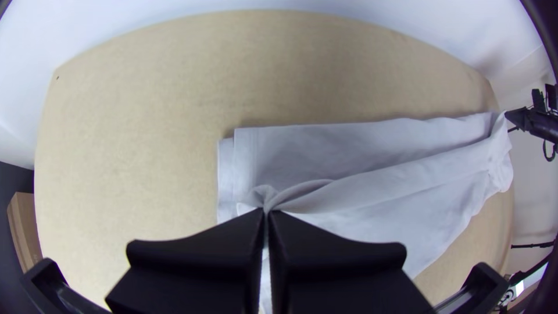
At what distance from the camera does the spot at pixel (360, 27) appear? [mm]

229 millimetres

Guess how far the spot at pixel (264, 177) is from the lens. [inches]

6.4 inches

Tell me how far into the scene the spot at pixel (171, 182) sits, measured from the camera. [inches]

6.4 inches

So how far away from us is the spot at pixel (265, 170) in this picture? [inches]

6.4 inches

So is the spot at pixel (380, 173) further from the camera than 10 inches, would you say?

no

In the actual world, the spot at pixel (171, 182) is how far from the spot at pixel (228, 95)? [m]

0.096 metres

